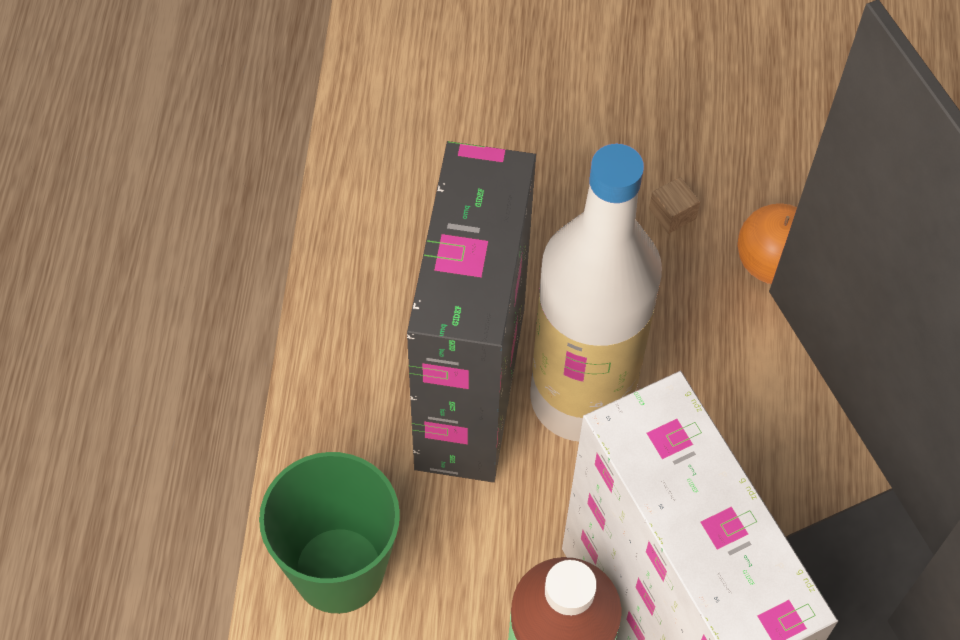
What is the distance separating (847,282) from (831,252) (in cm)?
2.2

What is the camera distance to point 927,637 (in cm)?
108.4

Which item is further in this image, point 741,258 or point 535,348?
point 741,258

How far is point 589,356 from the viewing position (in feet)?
3.579

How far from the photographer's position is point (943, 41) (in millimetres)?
1385

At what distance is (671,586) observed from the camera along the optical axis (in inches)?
37.46

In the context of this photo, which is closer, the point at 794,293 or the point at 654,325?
the point at 794,293

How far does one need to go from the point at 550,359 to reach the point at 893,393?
0.736 feet

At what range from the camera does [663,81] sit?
4.468 feet

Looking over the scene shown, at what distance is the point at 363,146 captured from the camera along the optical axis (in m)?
1.328

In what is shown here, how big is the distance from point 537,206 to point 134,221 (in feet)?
3.281

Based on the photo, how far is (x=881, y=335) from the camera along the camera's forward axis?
1042 millimetres

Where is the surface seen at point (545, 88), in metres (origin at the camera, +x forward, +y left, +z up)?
(1.357, -0.053, 0.187)

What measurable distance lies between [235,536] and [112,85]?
0.682 metres

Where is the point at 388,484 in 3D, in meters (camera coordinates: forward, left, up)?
(1.083, 0.059, -0.106)

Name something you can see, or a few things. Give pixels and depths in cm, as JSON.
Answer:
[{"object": "bottle", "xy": [595, 299], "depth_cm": 103.6}]

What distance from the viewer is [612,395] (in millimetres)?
1148

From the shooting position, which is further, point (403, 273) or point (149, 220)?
point (149, 220)
